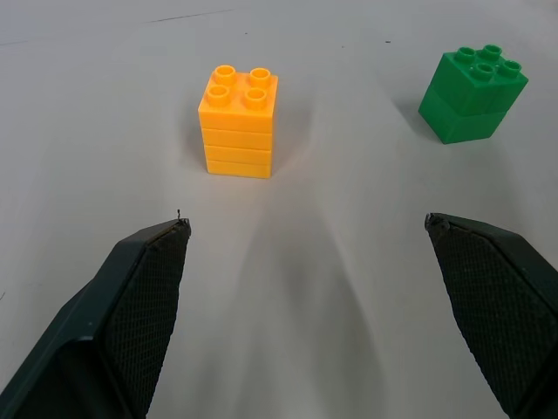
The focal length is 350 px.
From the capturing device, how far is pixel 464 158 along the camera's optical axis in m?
0.201

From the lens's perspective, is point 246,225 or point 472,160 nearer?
point 246,225

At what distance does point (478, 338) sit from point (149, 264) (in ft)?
0.241

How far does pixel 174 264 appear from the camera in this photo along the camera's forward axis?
87 mm

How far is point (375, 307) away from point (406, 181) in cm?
7.8

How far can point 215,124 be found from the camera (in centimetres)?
15.4

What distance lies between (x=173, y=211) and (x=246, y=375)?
0.267 feet

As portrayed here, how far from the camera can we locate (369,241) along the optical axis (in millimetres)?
158

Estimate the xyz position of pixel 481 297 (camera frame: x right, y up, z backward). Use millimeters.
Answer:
(44, -19, -75)

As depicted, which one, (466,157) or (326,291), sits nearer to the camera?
(326,291)

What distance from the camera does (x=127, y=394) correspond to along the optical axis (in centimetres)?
6.1

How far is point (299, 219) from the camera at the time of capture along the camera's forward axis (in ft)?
0.540

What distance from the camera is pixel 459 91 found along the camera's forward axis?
18.3cm

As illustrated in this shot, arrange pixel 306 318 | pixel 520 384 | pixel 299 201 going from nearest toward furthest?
pixel 520 384 < pixel 306 318 < pixel 299 201

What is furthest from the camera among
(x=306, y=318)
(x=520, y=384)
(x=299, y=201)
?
(x=299, y=201)

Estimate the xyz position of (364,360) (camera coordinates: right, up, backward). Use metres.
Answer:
(0.031, -0.055, -0.126)

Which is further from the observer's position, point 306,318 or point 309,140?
point 309,140

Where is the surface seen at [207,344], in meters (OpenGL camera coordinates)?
(-0.026, -0.050, -0.127)

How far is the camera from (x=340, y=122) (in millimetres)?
213

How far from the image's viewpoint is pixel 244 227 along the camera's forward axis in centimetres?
15.9

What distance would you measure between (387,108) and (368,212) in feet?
0.304

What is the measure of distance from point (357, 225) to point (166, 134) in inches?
4.63

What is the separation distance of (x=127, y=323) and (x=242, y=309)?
7.7 cm
